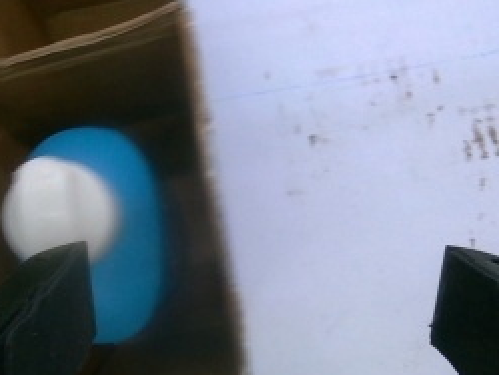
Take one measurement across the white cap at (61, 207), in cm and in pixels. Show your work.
Physical span ≈ 3.3 cm
Opposite edges: (2, 206), (117, 209)
Span in pixels = √((117 − 2)² + (209 − 206)²) = 115 px
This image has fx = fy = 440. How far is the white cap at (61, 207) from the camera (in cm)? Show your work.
Distance from the camera = focal length × physical span ÷ span in pixels = 440 × 3.3 ÷ 115 = 12.6 cm
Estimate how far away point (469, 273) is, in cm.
8.6
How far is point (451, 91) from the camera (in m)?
0.32
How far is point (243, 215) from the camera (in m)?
0.33
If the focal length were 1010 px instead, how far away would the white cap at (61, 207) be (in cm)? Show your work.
Distance from the camera = focal length × physical span ÷ span in pixels = 1010 × 3.3 ÷ 115 = 29.0 cm
